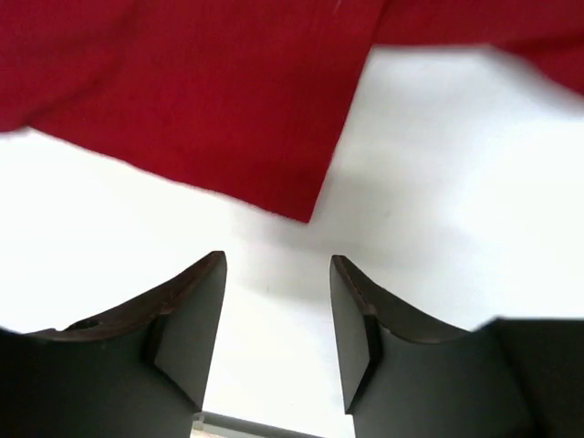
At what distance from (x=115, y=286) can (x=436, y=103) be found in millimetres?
236

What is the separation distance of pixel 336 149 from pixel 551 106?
3.70 inches

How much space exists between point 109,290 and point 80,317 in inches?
1.88

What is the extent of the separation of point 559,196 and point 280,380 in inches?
8.89

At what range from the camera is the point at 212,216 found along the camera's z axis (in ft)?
0.687

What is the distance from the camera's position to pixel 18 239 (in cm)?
24.6

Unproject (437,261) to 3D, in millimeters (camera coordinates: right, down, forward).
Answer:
(82, 21, 202)

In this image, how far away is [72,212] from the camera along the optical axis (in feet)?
0.738

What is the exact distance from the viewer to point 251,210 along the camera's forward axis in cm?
20.3

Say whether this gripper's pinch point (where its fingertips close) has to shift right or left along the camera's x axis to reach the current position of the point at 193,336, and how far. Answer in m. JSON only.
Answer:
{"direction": "left", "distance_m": 0.022}

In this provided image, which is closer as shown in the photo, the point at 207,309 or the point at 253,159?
the point at 207,309

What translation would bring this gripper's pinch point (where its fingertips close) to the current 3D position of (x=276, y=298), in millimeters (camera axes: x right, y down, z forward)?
(-4, 33, 87)

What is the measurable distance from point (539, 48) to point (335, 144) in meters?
0.091

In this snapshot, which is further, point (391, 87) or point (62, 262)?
point (62, 262)

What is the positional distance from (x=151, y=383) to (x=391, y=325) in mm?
51

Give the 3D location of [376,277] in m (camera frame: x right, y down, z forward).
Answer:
(0.050, 0.032, 0.214)

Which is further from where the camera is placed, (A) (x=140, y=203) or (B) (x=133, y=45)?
(A) (x=140, y=203)

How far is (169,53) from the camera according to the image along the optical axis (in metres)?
0.166

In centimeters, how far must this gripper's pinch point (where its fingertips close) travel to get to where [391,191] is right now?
7.5

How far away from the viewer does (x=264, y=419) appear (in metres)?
0.319

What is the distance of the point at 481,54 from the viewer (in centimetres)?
14.5

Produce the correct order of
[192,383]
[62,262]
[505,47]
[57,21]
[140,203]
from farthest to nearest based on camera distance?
[62,262], [140,203], [57,21], [505,47], [192,383]

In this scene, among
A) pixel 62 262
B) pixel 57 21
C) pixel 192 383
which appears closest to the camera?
pixel 192 383

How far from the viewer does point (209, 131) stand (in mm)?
183

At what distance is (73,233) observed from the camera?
23.4 cm

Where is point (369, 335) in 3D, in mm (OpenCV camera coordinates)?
(16, 23, 74)

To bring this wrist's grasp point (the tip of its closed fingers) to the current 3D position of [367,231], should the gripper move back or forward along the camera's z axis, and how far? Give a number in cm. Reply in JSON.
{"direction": "forward", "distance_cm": 4.9}
